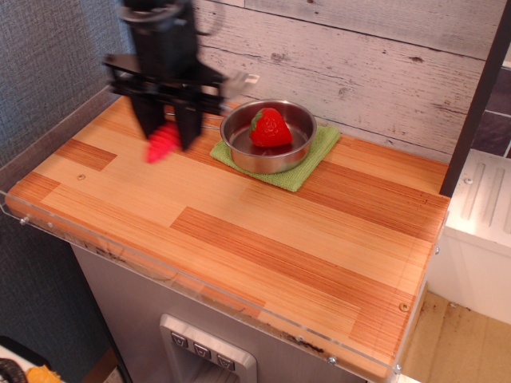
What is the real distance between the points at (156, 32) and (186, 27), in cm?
3.2
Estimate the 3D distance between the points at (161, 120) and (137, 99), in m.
0.04
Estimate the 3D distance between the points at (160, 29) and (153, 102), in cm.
7.4
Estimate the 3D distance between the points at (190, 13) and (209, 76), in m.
0.05
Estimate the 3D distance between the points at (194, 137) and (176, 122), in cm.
2.8
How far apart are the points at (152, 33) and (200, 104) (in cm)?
6.1
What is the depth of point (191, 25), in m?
0.35
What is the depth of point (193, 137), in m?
0.38
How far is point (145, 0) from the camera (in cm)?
31.2
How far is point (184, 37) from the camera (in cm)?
34.9
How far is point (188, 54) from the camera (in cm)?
36.0
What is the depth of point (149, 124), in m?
0.39
